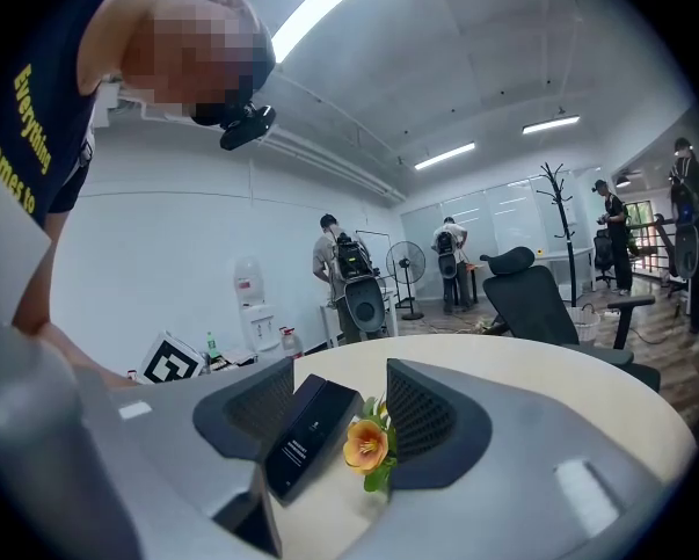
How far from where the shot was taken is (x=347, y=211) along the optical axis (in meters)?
3.196

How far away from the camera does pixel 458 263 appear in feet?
9.676

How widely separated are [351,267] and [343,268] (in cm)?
7.0

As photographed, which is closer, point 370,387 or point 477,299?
point 370,387

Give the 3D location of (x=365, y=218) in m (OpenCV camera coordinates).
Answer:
(0.355, -1.317, 3.623)

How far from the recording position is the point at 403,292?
4176 millimetres

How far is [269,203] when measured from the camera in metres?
2.022

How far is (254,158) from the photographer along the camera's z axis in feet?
6.112

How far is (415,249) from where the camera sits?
3041mm

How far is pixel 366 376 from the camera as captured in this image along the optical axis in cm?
47.2

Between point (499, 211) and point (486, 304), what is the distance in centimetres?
208.4

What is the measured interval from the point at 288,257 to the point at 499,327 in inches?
86.67

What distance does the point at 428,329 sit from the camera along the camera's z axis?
8.153ft

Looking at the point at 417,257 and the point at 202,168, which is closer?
the point at 202,168

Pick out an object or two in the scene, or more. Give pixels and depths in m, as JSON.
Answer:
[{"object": "phone", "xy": [307, 431], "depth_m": 0.209}]

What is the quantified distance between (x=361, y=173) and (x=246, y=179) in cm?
189.8

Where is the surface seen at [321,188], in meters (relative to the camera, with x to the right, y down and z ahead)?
(-0.467, -1.575, 2.764)

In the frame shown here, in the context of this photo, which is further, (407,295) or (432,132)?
(407,295)
